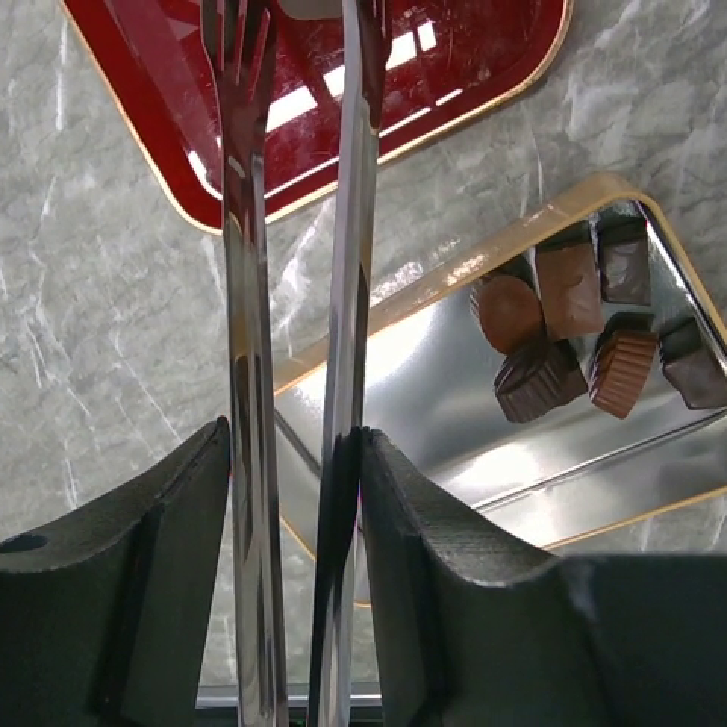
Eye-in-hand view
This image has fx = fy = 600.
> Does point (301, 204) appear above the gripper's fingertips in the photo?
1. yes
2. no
1.
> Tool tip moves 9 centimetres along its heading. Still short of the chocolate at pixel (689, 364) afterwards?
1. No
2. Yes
1.
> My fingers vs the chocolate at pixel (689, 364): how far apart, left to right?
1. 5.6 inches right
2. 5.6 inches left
1.
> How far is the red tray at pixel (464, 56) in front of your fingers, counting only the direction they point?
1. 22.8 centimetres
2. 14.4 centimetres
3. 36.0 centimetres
2.
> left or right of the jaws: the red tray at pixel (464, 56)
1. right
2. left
1.
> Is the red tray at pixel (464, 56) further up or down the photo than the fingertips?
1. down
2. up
2.
